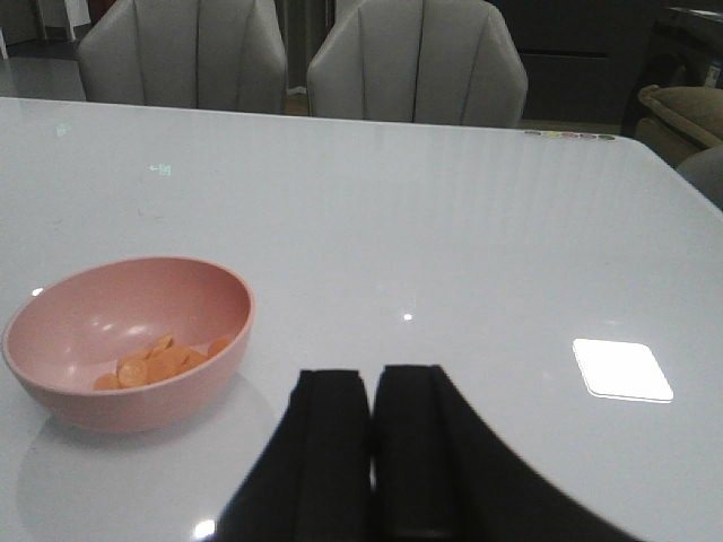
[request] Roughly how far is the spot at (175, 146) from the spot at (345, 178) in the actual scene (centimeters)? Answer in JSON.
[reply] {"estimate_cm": 26.3}
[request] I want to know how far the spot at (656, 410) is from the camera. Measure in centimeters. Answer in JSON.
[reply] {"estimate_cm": 35.8}
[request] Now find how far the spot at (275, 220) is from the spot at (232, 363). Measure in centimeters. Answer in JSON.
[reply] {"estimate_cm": 27.8}
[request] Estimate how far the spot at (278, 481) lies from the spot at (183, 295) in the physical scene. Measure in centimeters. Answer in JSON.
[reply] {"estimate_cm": 32.7}
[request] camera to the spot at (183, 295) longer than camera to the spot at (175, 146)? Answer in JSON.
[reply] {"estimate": false}
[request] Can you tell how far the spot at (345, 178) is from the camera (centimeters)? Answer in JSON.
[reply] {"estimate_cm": 68.1}
